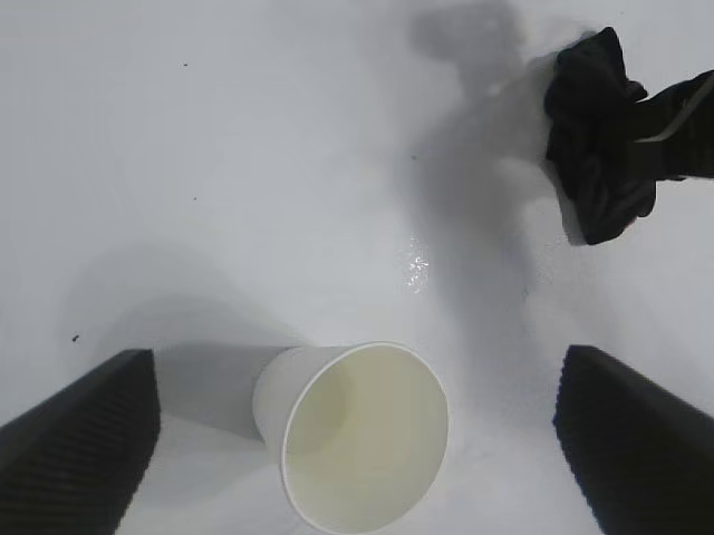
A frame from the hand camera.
Give me the range from the camera to pixel [465, 473]. I need it in centimeters. -> 31.8 centimeters
Which lies at a shorter distance from the camera: pixel [619, 353] or pixel [92, 300]? -> Pixel [92, 300]
What's the z-distance of pixel [222, 445] from the camera? I need it in centimeters. -> 26.2 centimeters
Find the depth of pixel [374, 154]. I need it in centimeters. -> 30.4 centimeters
which is nearer, pixel [99, 396] or pixel [513, 256] -> Pixel [99, 396]
